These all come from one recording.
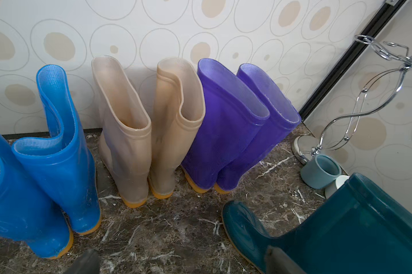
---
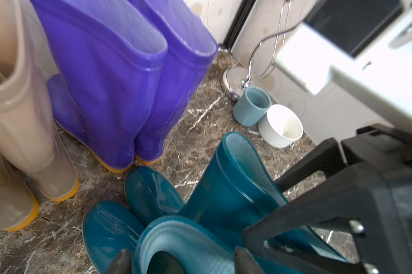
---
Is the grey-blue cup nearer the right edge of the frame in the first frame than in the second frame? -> yes
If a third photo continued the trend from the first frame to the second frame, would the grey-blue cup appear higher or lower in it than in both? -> higher
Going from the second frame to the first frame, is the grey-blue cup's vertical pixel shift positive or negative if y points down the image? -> positive
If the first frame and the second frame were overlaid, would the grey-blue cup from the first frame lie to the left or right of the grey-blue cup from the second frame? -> right
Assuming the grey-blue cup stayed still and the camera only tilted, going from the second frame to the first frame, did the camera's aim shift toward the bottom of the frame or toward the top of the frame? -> toward the top of the frame
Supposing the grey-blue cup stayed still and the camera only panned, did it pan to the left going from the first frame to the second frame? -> no
